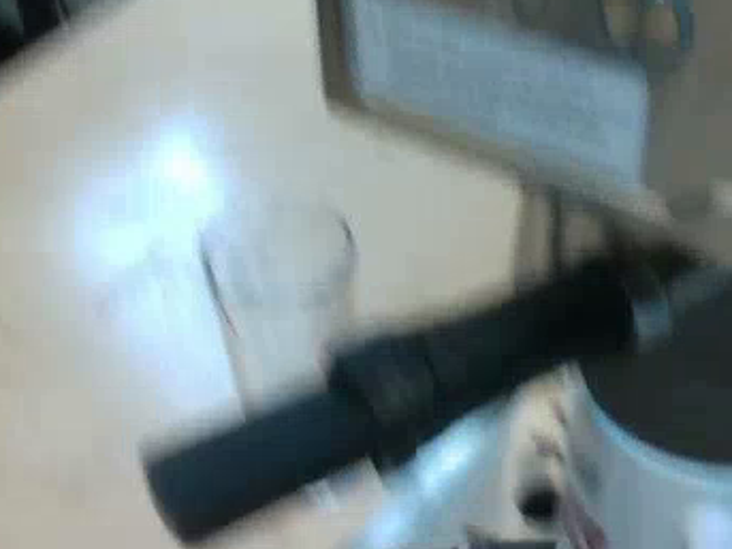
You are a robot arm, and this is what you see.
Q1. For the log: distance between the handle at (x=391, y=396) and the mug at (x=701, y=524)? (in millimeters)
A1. 98

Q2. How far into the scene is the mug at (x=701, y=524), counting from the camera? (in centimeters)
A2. 32.6

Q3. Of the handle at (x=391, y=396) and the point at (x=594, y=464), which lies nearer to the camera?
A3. handle at (x=391, y=396)

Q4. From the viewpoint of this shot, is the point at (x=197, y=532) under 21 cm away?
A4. Nope

